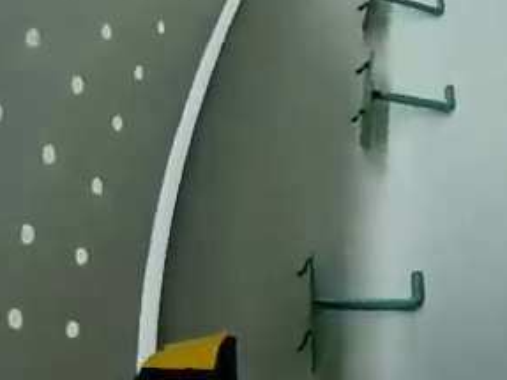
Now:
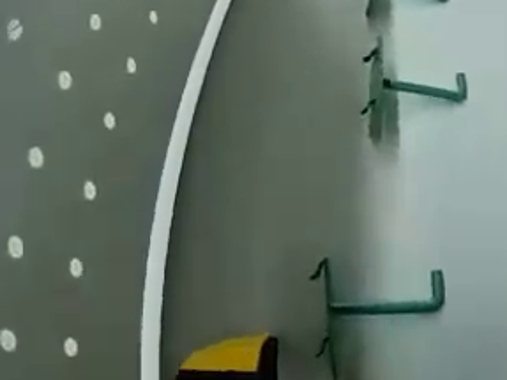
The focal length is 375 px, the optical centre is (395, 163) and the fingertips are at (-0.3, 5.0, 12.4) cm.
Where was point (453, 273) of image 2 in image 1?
[435, 274]
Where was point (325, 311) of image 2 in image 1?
[309, 305]
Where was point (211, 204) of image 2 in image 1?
[209, 204]
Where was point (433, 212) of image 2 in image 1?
[418, 217]
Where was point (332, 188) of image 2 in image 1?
[322, 191]
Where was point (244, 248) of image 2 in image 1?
[238, 245]
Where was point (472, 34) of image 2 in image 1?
[466, 46]
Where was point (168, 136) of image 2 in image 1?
[172, 140]
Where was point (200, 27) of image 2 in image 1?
[205, 39]
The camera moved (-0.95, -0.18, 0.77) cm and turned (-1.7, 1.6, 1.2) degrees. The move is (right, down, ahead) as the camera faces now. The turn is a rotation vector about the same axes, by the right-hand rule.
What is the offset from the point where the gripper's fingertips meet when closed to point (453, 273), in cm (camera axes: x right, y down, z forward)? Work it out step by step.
Same point in image 1: (435, 274)
Lens distortion: small
Corrected for the turn = (435, 274) rotated by (1.7, -1.6, -1.2) degrees = (426, 261)
Shift in x = 426 - 453 = -27 px
Pixels from centre = 426 - 395 = 31 px
Depth = (focal length * move right - pixels from centre * move ahead) / shift = (375 * (-0.95) - 31 * 0.77) / (-27) = (-356.25 - 23.87) / (-27) = -380.12 / (-27) = 14.1 cm
Right of the camera: about 2.3 cm
Down from the camera: about 4.3 cm
Offset = (right, down, depth) - fingertips = (2.3, 4.3, 14.1) - (-0.3, 5.0, 12.4) = (2.6, -0.7, 1.7) cm
Would the fingertips close on that exact spot? no
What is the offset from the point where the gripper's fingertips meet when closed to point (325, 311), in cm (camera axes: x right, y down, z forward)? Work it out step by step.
Same point in image 1: (309, 305)
Lens distortion: too large to triangulate
Estimated depth: about 12.6 cm
Right of the camera: about -2.5 cm
Down from the camera: about 5.3 cm
Offset = (right, down, depth) - fingertips = (-2.5, 5.3, 12.6) - (-0.3, 5.0, 12.4) = (-2.2, 0.3, 0.2) cm
Would the fingertips close on that exact spot? maybe
